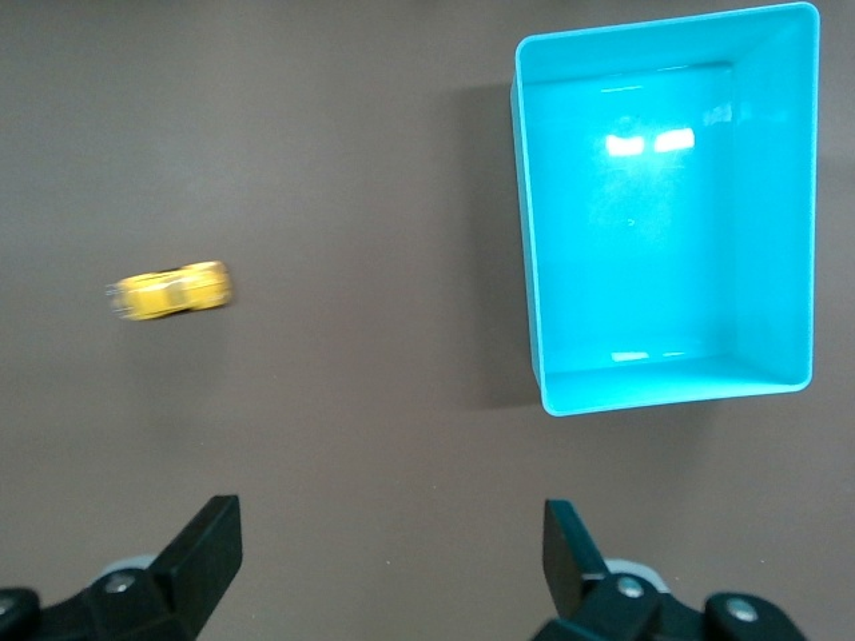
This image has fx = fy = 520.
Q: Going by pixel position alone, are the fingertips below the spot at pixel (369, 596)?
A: no
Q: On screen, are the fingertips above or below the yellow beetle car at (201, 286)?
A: below
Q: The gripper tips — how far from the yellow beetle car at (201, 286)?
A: 446 mm
